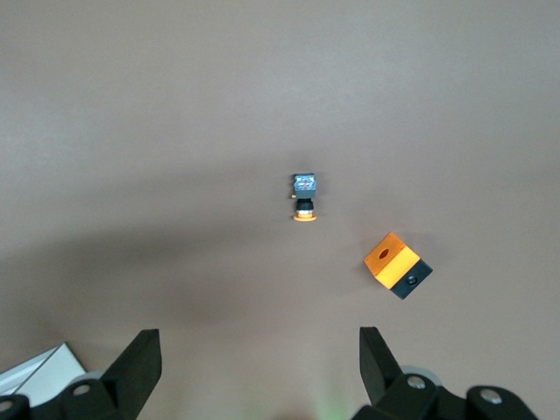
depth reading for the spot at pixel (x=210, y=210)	23 inches
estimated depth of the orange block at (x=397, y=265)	21 inches
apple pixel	not visible
